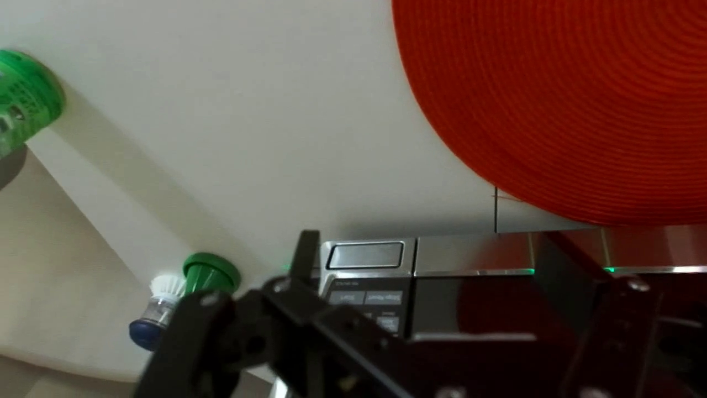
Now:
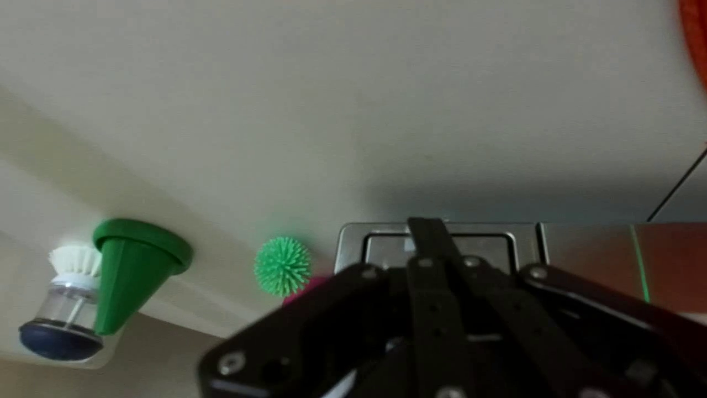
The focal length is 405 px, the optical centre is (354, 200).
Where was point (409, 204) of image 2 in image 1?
[365, 235]
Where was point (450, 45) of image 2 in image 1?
[362, 150]
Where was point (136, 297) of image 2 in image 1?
hidden
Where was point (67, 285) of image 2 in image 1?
[161, 299]
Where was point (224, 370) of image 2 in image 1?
on the gripper
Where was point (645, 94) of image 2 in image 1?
[451, 170]
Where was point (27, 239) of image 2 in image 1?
[138, 272]
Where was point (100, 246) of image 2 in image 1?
[187, 271]
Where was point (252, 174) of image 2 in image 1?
[279, 218]
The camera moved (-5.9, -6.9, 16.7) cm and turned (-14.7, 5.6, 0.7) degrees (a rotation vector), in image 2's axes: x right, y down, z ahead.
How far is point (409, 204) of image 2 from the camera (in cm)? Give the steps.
In image 1: (365, 235)
Lens distortion: small
Without the rotation = (365, 235) rotated by (14.7, -5.6, -0.7) degrees = (325, 130)
Disparity in x = 325 − 409 = -84 px
Pixels from centre = 325 − 354 = -29 px
Depth = (focal length × move right − pixels from centre × move ahead) ÷ disparity = (405 × (-5.9) − (-29) × 16.7) ÷ (-84) = (-2389.5 − (-484.3)) ÷ (-84) = -1905.2 ÷ (-84) = 22.7 cm
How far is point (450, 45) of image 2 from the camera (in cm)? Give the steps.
In image 1: (362, 150)
Lens distortion: small
Without the rotation = (362, 150) rotated by (14.7, -5.6, -0.7) degrees = (320, 38)
Disparity in x = 320 − 450 = -130 px
Pixels from centre = 320 − 354 = -34 px
Depth = (focal length × move right − pixels from centre × move ahead) ÷ disparity = (405 × (-5.9) − (-34) × 16.7) ÷ (-130) = (-2389.5 − (-567.8)) ÷ (-130) = -1821.7 ÷ (-130) = 14.0 cm
